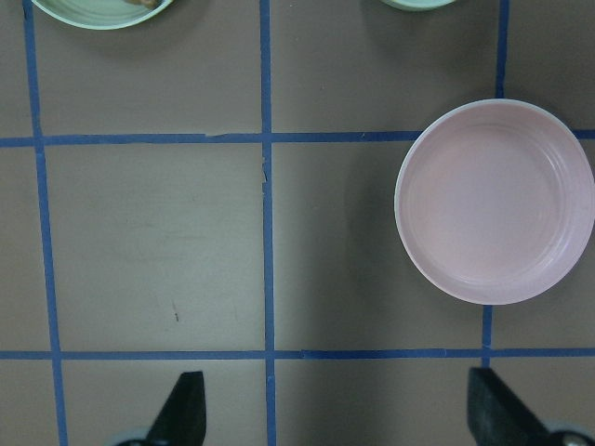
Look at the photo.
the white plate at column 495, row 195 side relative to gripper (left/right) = right
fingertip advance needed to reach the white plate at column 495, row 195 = 30 centimeters
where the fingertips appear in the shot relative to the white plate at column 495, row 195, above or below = below
